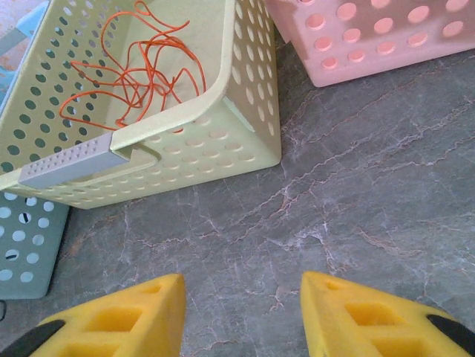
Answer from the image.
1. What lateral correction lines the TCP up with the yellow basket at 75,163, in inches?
3.3 in left.
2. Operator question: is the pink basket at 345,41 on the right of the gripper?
Yes.
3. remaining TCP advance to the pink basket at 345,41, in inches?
3.8 in.
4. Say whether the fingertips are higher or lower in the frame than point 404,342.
Higher.
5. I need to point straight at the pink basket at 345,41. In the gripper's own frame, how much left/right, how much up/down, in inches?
2.1 in right; 2.8 in up.
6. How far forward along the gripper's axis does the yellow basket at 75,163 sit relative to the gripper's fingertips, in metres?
0.065 m.
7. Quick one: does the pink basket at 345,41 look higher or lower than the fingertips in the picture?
Higher.
